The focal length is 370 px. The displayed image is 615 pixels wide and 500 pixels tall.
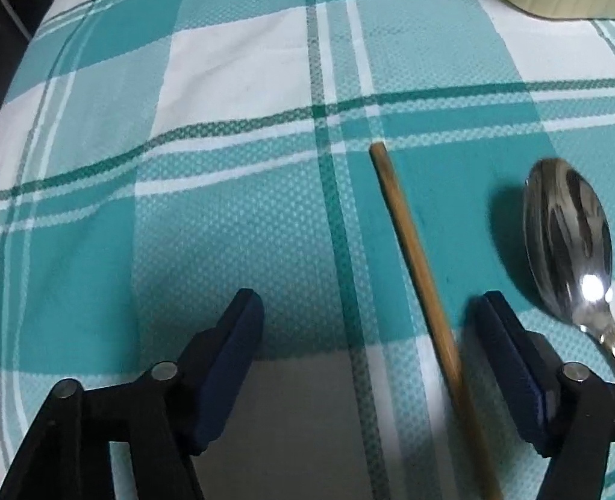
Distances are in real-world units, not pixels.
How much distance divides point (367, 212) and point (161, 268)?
0.261 ft

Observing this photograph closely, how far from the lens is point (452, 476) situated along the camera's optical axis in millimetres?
99

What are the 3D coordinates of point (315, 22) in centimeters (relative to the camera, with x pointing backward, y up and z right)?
(-16.3, 11.4, 0.1)

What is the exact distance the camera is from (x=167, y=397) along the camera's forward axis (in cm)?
7.7

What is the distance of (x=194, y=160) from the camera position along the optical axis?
0.480 ft

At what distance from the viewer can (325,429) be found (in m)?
0.111

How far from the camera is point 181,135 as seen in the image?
0.495 ft

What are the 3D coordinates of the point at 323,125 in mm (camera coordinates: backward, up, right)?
(-143, 49, 6)

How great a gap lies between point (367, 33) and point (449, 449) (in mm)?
180

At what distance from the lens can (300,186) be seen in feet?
0.444

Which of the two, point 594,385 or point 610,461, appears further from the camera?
point 610,461

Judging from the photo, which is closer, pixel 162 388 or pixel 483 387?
pixel 162 388

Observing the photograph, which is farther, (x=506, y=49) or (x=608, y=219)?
(x=506, y=49)

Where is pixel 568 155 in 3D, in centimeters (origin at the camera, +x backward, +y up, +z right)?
(-12.4, 3.7, 10.9)

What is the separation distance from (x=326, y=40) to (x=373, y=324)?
13.1 cm

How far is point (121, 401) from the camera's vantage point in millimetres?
75

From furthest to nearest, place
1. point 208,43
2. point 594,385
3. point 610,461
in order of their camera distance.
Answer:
point 208,43
point 610,461
point 594,385

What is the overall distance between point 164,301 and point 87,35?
20.2cm

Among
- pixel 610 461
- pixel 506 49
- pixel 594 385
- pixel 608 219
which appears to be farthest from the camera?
pixel 506 49

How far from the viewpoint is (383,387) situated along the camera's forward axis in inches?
4.41

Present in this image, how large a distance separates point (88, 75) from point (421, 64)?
7.50 inches

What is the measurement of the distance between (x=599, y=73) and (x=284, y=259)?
18.4cm

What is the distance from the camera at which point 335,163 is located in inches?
5.38
